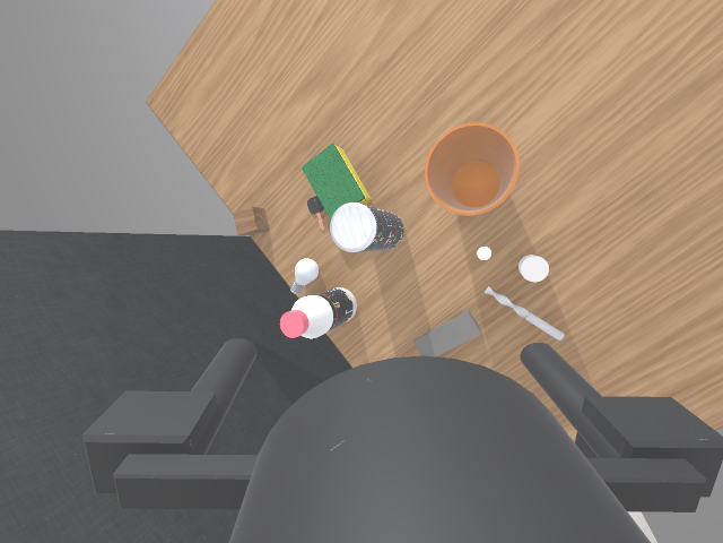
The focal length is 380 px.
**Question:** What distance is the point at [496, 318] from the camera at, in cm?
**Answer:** 49.0 cm

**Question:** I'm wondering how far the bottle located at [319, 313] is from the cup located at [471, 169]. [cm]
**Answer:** 26.2 cm

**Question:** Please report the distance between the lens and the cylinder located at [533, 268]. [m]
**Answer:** 0.429 m

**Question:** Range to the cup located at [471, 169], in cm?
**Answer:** 48.4 cm

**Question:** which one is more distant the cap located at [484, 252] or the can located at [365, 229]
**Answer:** the cap

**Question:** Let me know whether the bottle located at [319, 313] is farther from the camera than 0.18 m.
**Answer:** yes

